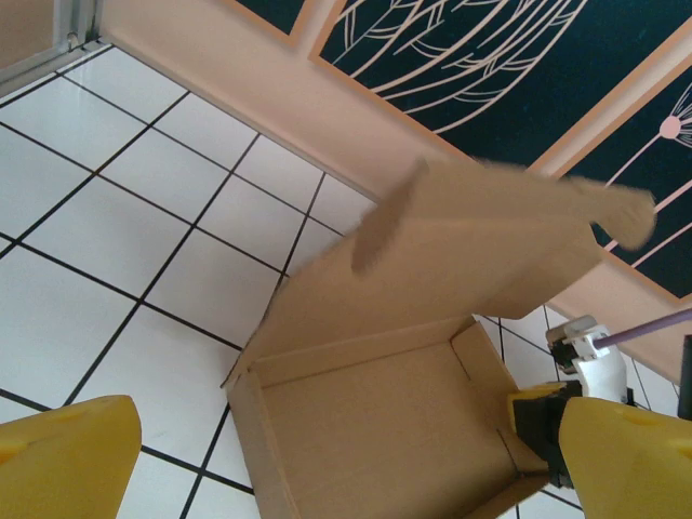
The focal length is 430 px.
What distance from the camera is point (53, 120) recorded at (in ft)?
1.332

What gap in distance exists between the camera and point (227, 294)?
39.2 centimetres

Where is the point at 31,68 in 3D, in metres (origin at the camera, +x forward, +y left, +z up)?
(0.434, 0.320, 0.198)

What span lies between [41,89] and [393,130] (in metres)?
0.394

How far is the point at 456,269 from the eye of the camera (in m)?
0.314

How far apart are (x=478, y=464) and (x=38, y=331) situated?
0.385m

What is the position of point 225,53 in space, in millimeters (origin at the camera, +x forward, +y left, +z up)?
(538, 150, 264)

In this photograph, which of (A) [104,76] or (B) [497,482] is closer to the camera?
(B) [497,482]

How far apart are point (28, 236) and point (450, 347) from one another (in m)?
0.411

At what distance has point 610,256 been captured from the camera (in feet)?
2.084

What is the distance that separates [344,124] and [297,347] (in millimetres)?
352

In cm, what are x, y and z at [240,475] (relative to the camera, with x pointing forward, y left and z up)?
(30.7, 7.5, -15.4)

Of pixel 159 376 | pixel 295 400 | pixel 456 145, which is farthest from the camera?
pixel 456 145

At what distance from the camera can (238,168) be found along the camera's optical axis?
0.499 meters

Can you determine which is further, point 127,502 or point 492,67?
point 492,67

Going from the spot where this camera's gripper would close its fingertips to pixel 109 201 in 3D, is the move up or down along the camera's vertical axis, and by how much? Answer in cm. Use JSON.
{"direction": "up", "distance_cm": 8.9}

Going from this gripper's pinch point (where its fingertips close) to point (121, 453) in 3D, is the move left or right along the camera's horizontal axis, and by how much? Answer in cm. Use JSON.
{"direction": "left", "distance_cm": 4.7}

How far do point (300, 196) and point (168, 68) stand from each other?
9.62 inches

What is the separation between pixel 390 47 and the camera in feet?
1.641

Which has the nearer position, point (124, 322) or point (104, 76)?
point (124, 322)

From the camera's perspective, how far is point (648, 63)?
463 millimetres

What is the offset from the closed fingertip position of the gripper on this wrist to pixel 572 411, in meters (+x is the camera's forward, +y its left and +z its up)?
(-0.002, -0.048, 0.002)

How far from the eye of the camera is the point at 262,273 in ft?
1.400

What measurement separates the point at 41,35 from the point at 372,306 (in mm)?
489

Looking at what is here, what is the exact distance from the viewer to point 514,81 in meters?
0.501

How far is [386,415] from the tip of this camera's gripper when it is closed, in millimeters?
318

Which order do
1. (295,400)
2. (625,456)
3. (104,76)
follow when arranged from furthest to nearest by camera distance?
(104,76), (295,400), (625,456)
